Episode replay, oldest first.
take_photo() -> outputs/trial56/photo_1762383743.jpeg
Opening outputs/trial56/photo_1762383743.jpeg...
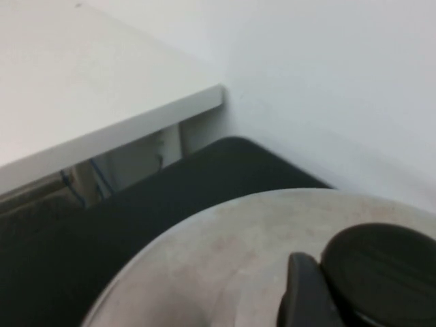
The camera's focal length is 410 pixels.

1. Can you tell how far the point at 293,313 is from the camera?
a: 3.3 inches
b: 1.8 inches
a
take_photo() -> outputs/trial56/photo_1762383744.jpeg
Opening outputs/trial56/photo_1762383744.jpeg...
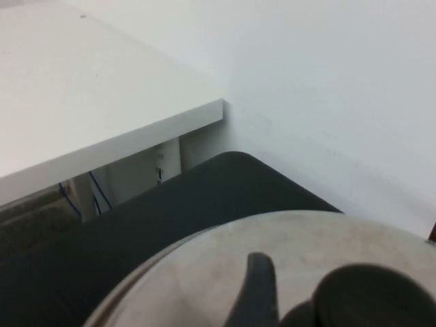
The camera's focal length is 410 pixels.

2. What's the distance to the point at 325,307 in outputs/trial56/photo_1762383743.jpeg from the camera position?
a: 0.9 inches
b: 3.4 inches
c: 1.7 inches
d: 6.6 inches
b
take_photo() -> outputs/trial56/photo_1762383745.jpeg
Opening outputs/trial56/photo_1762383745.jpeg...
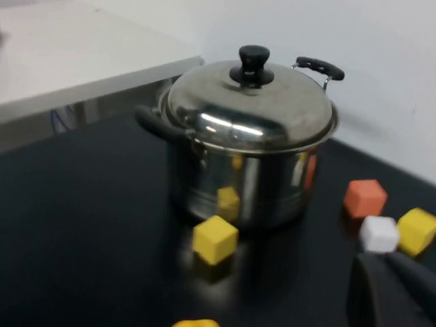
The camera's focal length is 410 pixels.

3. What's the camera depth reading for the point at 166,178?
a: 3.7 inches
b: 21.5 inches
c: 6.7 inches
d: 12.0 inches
b
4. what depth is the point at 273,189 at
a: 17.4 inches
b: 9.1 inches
a
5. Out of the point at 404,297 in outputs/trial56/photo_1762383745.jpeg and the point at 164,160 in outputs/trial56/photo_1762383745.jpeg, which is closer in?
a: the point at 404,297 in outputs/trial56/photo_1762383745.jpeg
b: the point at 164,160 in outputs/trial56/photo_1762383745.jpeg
a
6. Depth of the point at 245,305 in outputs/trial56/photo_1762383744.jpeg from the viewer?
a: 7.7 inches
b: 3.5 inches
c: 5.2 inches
b
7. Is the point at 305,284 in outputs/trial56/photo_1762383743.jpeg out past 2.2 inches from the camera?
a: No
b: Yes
b
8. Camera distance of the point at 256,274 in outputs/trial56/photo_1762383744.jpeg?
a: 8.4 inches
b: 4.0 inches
b
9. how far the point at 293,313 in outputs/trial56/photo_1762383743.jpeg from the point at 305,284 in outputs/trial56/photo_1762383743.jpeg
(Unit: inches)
0.5 inches
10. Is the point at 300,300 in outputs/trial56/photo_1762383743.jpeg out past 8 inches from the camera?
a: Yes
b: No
b
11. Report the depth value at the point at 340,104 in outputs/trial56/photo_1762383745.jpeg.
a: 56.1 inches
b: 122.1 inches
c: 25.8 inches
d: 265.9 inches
c
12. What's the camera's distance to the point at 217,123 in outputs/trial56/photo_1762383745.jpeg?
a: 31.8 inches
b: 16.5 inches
b
